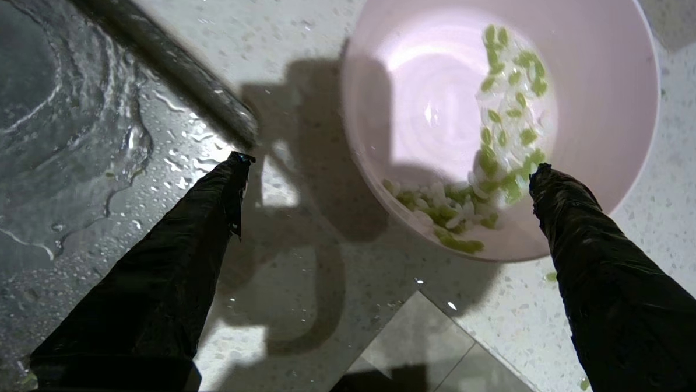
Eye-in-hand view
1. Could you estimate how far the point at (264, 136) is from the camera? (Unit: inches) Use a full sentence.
From the viewpoint of this photo, the point at (264, 136) is 8.0 inches away.
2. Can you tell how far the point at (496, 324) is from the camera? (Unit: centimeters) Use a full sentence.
The camera is separated from the point at (496, 324) by 21.9 centimeters.
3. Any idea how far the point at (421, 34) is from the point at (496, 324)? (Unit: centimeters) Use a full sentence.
Between the point at (421, 34) and the point at (496, 324), the distance is 17.1 centimeters.
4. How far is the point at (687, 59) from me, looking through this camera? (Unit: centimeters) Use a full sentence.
The range from the camera to the point at (687, 59) is 24.6 centimeters.
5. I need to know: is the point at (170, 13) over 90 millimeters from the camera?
yes
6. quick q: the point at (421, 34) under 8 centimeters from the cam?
no
